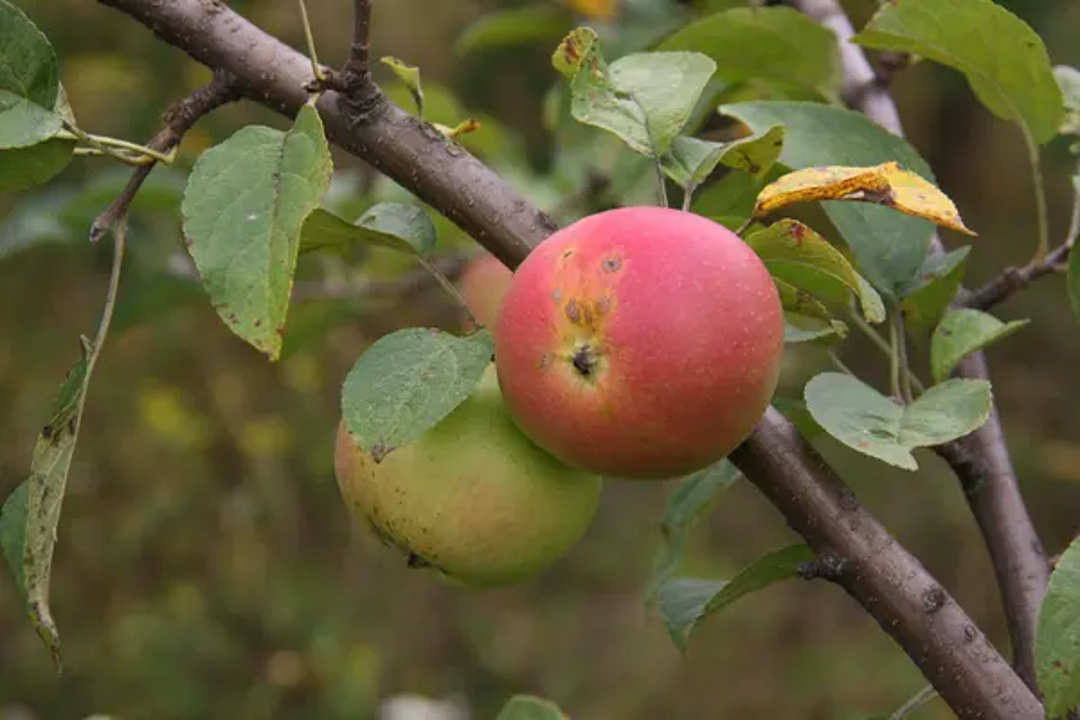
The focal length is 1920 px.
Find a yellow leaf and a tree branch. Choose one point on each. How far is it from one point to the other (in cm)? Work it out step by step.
Yellow leaf: pixel (864, 189), depth ~ 46.0 cm
Tree branch: pixel (170, 141), depth ~ 48.1 cm
Offset across the image ~ 17.2 cm
Depth offset = 48.1 - 46.0 = 2.1 cm
Straight-line distance = sqrt(offset across the image**2 + depth offset**2) = sqrt(17.2**2 + 2.1**2) = 17.3 cm
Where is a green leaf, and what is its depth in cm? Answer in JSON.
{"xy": [254, 222], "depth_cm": 45.2}
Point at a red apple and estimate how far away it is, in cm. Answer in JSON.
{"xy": [641, 344], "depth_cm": 44.0}
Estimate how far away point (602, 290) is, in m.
0.44
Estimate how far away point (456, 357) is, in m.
0.47
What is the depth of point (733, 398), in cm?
44.3
